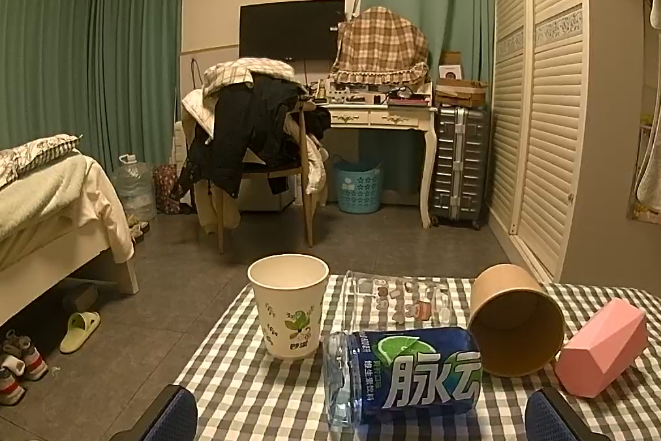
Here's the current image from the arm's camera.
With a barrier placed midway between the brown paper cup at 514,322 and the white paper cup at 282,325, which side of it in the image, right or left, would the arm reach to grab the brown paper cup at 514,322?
right
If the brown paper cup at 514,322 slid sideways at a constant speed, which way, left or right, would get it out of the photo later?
left
